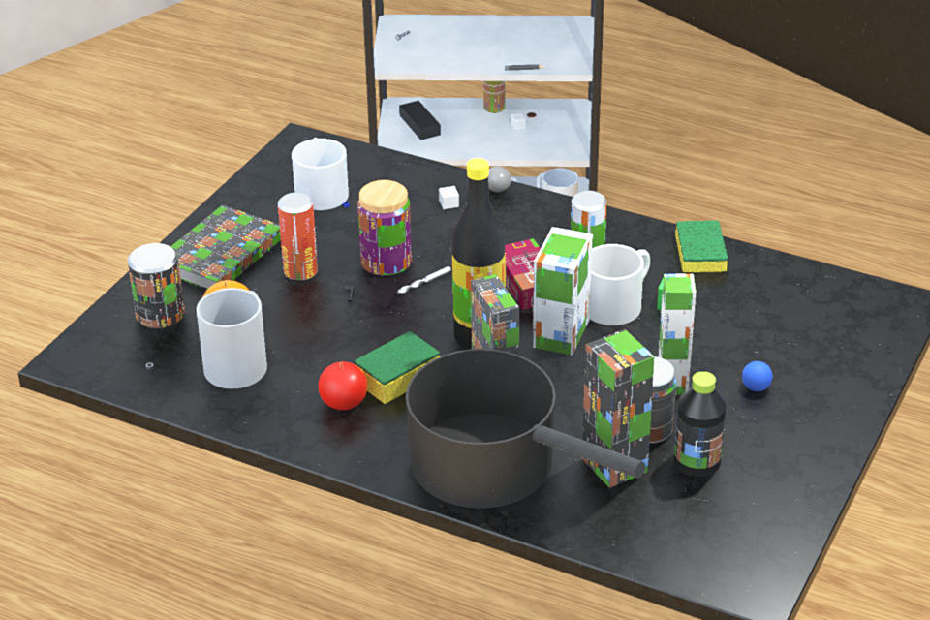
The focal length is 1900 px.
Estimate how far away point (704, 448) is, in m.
2.541
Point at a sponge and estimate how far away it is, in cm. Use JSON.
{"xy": [395, 365], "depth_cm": 270.7}
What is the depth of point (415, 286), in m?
2.919
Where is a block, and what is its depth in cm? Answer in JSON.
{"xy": [449, 198], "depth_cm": 308.4}
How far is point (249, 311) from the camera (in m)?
2.753
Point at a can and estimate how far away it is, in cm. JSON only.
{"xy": [297, 236], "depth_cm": 288.8}
